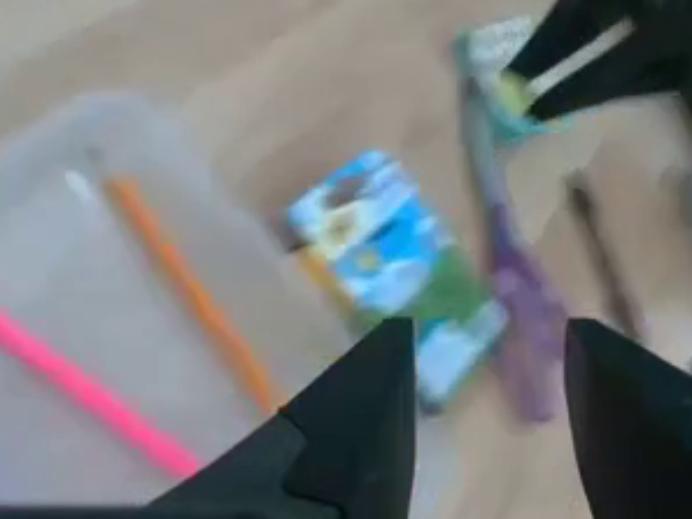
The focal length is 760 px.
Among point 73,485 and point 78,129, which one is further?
point 78,129

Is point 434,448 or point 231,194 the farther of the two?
point 434,448

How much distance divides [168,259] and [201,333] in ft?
0.110

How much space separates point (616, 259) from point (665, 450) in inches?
18.35

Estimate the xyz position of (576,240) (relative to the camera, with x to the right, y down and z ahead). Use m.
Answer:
(0.154, -0.012, 0.488)

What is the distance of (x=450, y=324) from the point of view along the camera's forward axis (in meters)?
0.365

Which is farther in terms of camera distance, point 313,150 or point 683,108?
point 683,108

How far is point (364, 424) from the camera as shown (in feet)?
0.242

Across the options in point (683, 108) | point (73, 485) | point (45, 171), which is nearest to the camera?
point (73, 485)

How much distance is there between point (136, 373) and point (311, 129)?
152mm

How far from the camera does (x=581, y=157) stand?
517mm

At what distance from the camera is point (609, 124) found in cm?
54.9

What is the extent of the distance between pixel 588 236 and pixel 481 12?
167 mm

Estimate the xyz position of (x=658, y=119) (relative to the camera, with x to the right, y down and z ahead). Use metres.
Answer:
(0.259, -0.116, 0.598)

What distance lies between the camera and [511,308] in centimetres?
43.0

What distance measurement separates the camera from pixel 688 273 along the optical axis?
0.561 metres

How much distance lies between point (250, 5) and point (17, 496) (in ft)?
0.807

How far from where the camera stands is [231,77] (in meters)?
0.366

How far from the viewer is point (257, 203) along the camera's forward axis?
0.356 m

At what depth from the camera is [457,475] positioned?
15.04 inches

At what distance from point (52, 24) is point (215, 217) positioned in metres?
0.105

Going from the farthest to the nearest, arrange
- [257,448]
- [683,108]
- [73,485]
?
[683,108] → [73,485] → [257,448]

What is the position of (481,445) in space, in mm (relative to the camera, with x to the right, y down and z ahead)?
(72, 97, 395)
